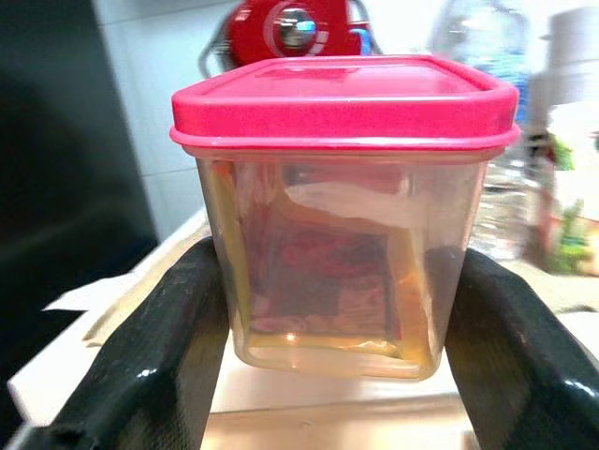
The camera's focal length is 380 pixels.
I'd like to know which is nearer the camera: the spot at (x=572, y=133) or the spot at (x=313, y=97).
The spot at (x=313, y=97) is in front.

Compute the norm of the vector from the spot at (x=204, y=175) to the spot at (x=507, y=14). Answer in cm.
Around 27.2 centimetres, point to point.

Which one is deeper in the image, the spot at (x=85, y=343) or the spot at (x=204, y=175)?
My answer is the spot at (x=85, y=343).

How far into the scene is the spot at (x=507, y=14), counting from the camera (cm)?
Maybe 25.4 centimetres.

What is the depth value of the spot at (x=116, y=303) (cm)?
Roughly 27.4 centimetres.

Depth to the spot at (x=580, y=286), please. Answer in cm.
I'd estimate 23.4 centimetres.

